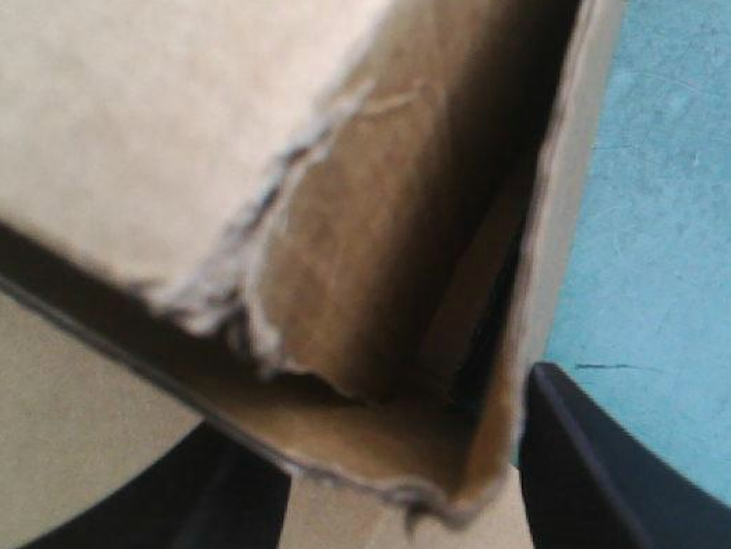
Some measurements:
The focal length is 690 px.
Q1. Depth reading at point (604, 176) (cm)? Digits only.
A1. 24.2

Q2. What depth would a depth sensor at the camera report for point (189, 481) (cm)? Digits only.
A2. 8.4

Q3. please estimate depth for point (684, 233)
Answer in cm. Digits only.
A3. 23.3

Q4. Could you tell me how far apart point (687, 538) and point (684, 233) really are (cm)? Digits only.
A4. 18.5

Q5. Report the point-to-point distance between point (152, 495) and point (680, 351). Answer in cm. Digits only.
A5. 19.4

